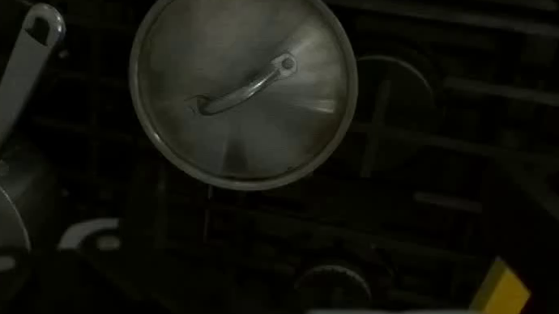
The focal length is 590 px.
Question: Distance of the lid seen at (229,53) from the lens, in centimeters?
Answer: 49.1 centimetres.

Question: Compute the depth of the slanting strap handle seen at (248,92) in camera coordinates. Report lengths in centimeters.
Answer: 46.7 centimetres.

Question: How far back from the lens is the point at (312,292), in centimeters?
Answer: 60.8 centimetres.

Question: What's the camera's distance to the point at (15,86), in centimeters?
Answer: 41.8 centimetres.

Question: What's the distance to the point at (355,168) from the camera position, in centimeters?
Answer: 53.7 centimetres.

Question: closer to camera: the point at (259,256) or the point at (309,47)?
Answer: The point at (309,47).

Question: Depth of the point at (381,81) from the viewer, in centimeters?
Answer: 49.5 centimetres.

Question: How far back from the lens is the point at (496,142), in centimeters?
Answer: 51.5 centimetres.

